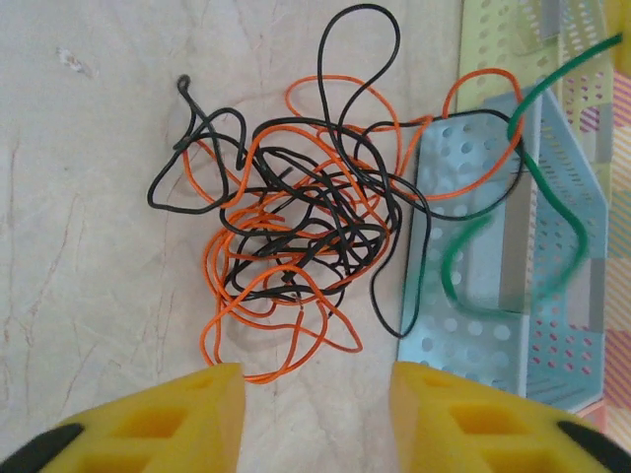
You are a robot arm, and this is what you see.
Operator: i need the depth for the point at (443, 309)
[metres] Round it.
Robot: 0.25 metres
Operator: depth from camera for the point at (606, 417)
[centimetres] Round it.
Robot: 42 centimetres
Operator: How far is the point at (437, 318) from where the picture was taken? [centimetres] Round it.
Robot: 25 centimetres
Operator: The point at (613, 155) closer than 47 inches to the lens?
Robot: yes
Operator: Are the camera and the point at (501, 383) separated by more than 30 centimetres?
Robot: no
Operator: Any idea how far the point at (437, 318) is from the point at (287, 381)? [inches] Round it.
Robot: 4 inches
